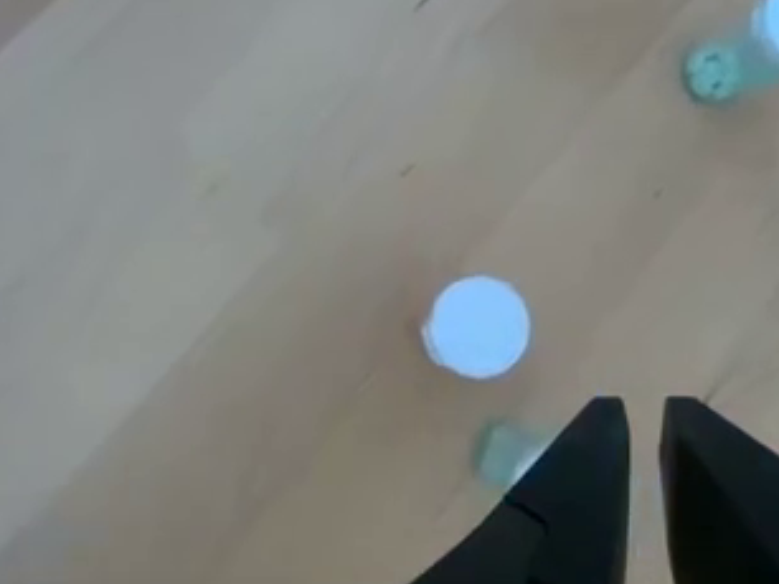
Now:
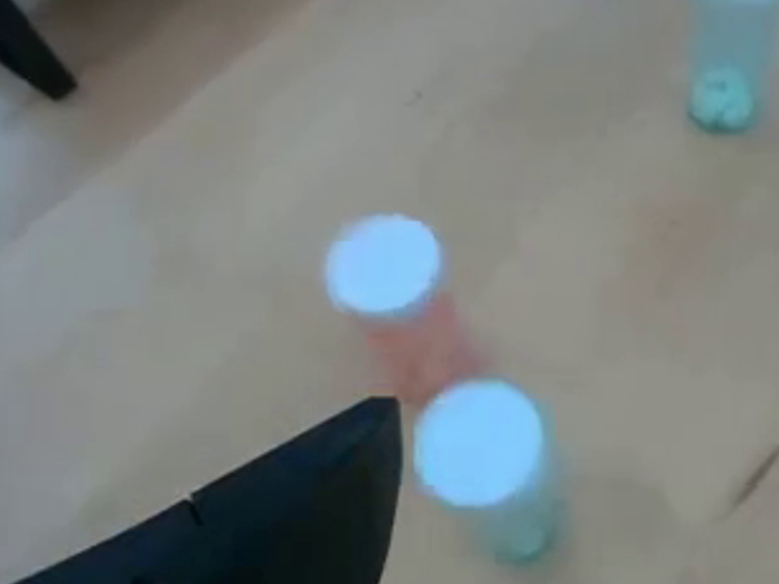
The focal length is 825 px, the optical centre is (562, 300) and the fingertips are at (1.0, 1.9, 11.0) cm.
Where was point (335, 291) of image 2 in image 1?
[437, 354]
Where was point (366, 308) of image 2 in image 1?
[469, 376]
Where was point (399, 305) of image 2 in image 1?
[496, 374]
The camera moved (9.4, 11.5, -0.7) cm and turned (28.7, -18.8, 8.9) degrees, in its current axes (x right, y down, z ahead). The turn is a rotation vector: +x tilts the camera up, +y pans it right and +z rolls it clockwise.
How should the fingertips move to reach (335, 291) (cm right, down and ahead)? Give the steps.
In image 1: (437, 354)
Lens distortion: small
With the camera's turn undone = (437, 354) rotated by (-28.7, 18.8, -8.9) degrees = (767, 829)
Disparity in y = 829 - 291 = 538 px
Pixels from centre = 829 - 300 = 529 px
Depth = (focal length * move down - pixels from centre * move ahead) / disparity = (825 * 11.5 - 529 * (-0.7)) / 538 = (9487.5 - (-370.3)) / 538 = 9857.8 / 538 = 18.3 cm
Right of the camera = (x - centre x) * depth / focal length = (335 - 562) * 18.3 / 825 = -5.0 cm
Down from the camera = (y - centre y) * depth / focal length = (291 - 300) * 18.3 / 825 = -0.2 cm
Offset = (right, down, depth) - fingertips = (-5.0, -0.2, 18.3) - (1.0, 1.9, 11.0) = (-6.0, -2.1, 7.3) cm
Would the fingertips close on that exact spot? no
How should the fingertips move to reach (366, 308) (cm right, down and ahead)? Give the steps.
In image 1: (469, 376)
Lens distortion: small
With the camera's turn undone = (469, 376) rotated by (-28.7, 18.8, -8.9) degrees = (812, 859)
Disparity in y = 859 - 308 = 551 px
Pixels from centre = 859 - 300 = 559 px
Depth = (focal length * move down - pixels from centre * move ahead) / disparity = (825 * 11.5 - 559 * (-0.7)) / 551 = (9487.5 - (-391.3)) / 551 = 9878.8 / 551 = 17.9 cm
Right of the camera = (x - centre x) * depth / focal length = (366 - 562) * 17.9 / 825 = -4.3 cm
Down from the camera = (y - centre y) * depth / focal length = (308 - 300) * 17.9 / 825 = 0.2 cm
Offset = (right, down, depth) - fingertips = (-4.3, 0.2, 17.9) - (1.0, 1.9, 11.0) = (-5.3, -1.7, 6.9) cm
Would the fingertips close on that exact spot? no
